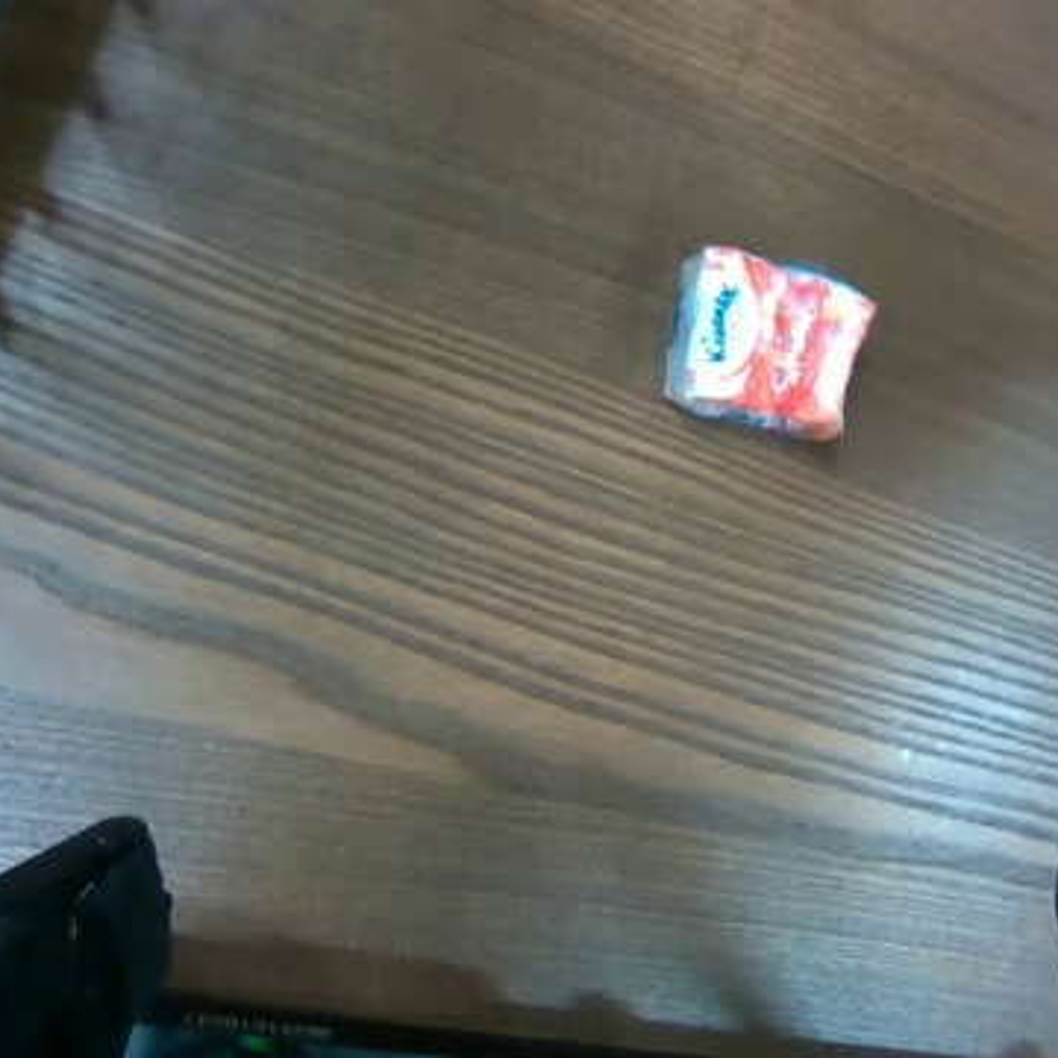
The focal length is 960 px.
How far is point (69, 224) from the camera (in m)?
0.292
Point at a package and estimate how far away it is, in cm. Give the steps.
Location: (774, 321)
Edges: (676, 320), (851, 370)
Size in the image = √((851 - 676)² + (370 - 320)²) = 182 px
Physical size ≈ 6.6 cm
Depth = focal length · physical size / size in the image = 960 · 6.6 / 182 = 34.8 cm
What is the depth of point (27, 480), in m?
0.289
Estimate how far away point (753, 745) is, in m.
0.365
